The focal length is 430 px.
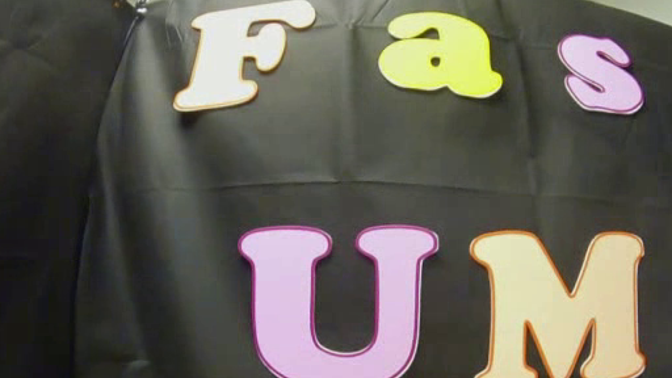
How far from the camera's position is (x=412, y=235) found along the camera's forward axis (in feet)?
2.086

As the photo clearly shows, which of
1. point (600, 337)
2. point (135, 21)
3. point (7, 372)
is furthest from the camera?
point (135, 21)

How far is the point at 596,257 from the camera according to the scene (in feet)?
1.939

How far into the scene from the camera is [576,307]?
0.567m

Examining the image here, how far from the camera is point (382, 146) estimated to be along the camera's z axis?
691mm

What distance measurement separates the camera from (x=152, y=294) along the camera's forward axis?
65.3cm

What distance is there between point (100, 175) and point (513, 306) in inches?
31.20

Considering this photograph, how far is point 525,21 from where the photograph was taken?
2.483 feet

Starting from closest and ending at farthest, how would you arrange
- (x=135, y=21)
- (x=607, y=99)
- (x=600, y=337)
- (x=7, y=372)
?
(x=7, y=372) < (x=600, y=337) < (x=607, y=99) < (x=135, y=21)

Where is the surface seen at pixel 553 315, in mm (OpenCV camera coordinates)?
(350, 207, 568)

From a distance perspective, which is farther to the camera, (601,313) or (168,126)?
(168,126)

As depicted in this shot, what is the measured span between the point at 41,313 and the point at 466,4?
1.037 metres

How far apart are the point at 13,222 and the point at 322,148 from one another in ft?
1.696

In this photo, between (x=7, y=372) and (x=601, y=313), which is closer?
(x=7, y=372)

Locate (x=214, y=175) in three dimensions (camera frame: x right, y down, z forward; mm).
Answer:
(-209, -34, 707)

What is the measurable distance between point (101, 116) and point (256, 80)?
0.329m

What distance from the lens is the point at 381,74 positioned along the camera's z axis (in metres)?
0.737

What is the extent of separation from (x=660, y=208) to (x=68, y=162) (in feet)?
3.543

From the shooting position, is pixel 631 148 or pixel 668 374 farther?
pixel 631 148

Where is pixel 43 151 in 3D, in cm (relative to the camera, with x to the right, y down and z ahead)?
(-48.4, -10.8, 58.2)

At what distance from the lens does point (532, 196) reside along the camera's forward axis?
646mm

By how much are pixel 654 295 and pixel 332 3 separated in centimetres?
87.4

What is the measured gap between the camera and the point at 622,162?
2.102ft
